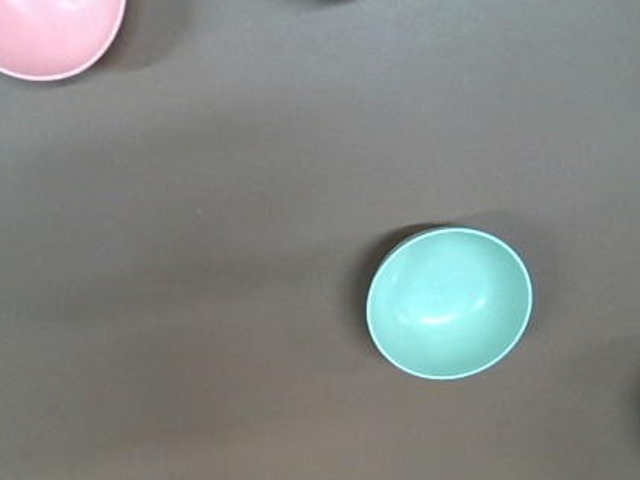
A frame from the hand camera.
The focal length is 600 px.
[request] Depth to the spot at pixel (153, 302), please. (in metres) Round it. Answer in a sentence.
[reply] From the lens, the spot at pixel (153, 302) is about 0.54 metres away.
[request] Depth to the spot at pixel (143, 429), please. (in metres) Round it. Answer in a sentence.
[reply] From the lens, the spot at pixel (143, 429) is about 0.58 metres away.
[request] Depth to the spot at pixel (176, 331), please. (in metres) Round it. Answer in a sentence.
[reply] From the lens, the spot at pixel (176, 331) is about 0.55 metres away.
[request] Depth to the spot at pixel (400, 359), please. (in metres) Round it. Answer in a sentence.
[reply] From the lens, the spot at pixel (400, 359) is about 0.52 metres away.
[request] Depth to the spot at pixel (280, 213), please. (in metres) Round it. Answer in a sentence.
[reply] From the lens, the spot at pixel (280, 213) is about 0.52 metres away.
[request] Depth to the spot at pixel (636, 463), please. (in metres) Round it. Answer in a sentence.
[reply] From the lens, the spot at pixel (636, 463) is about 0.61 metres away.
